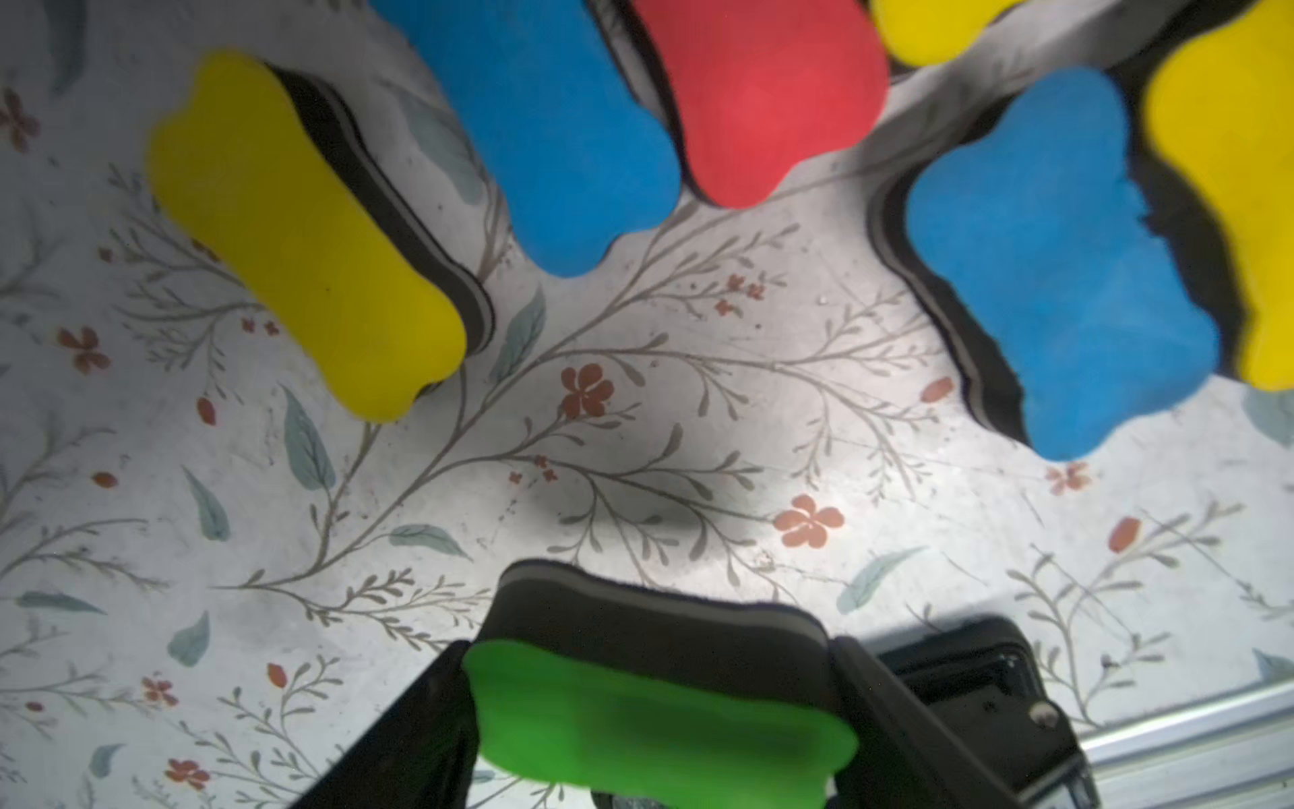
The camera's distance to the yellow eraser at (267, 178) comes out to 9 cm.
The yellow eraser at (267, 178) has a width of 4 cm.
